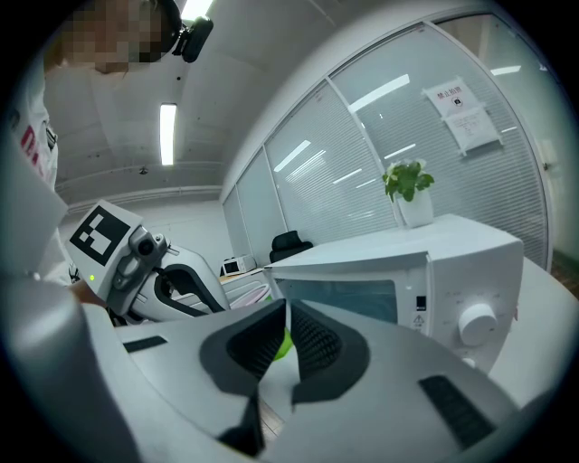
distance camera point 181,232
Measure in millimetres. 2675 millimetres
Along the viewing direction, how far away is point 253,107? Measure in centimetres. 165.5 centimetres
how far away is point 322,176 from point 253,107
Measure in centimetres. 178.5 centimetres
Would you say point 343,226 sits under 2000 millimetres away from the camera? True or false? true
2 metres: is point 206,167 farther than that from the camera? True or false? true
